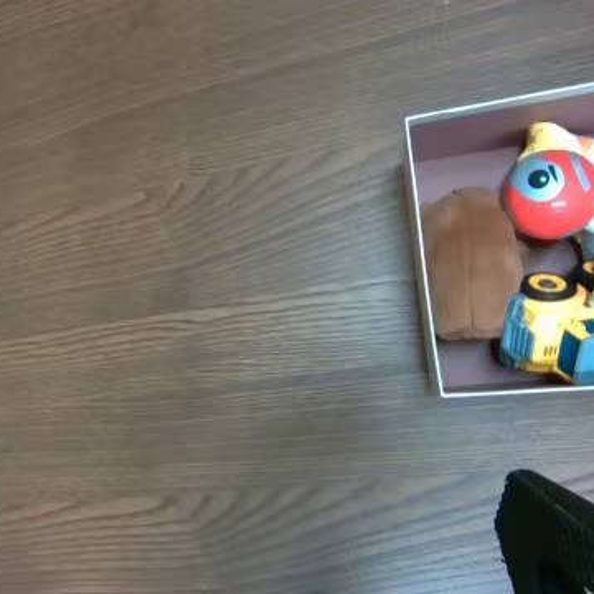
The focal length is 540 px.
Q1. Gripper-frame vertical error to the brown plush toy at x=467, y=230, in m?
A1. In gripper coordinates, the vertical correction needed to align with the brown plush toy at x=467, y=230 is 0.043 metres down.

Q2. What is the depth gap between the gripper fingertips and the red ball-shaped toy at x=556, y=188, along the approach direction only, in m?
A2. About 0.261 metres, forward only.

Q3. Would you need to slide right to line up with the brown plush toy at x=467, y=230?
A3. yes

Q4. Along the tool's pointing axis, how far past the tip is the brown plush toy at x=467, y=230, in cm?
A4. 27.0 centimetres forward.

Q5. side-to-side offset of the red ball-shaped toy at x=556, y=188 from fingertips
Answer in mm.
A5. 198 millimetres to the right to line up with the red ball-shaped toy at x=556, y=188.

